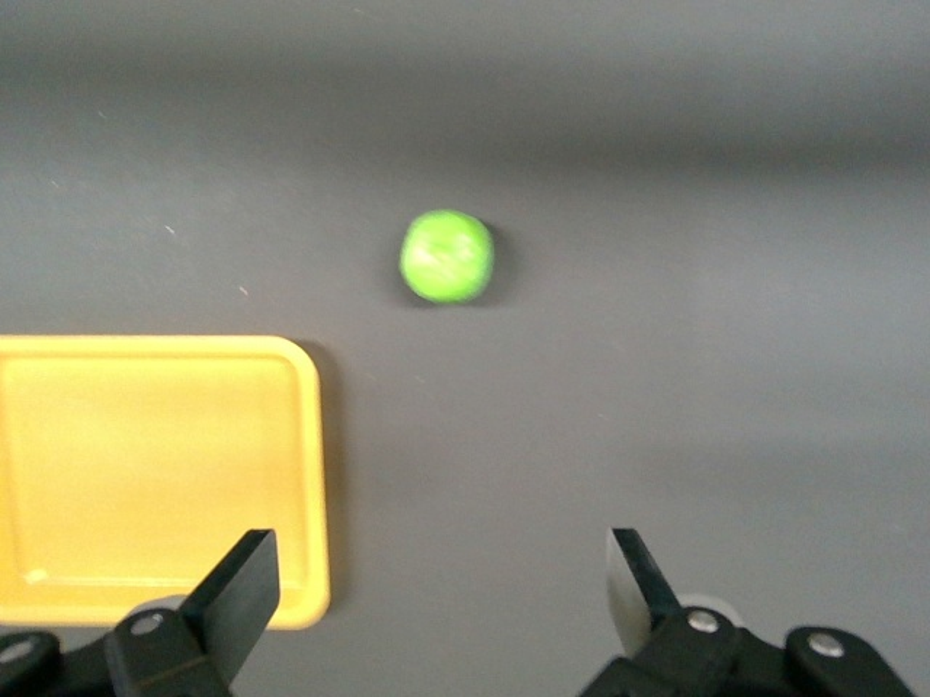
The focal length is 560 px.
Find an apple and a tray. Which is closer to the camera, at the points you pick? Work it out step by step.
Apple: pixel (446, 254), depth ≈ 41.5 cm
Tray: pixel (146, 466), depth ≈ 51.4 cm
Compare the depths: 41.5 < 51.4
Answer: apple
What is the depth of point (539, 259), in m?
0.478
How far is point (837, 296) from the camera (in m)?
0.476
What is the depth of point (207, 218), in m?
0.479
